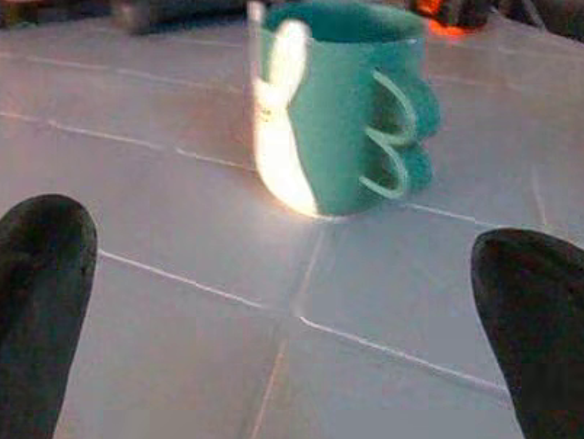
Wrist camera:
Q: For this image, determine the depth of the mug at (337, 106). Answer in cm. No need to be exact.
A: Looks like 25 cm.
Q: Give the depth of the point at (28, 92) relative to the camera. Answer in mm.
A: I'd say 441 mm.
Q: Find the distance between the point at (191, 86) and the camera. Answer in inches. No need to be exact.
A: 18 in or so.
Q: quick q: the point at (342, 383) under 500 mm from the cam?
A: Yep.
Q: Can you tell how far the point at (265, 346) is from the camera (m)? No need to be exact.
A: The depth is 0.23 m.
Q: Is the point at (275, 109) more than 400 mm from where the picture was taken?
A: Nope.
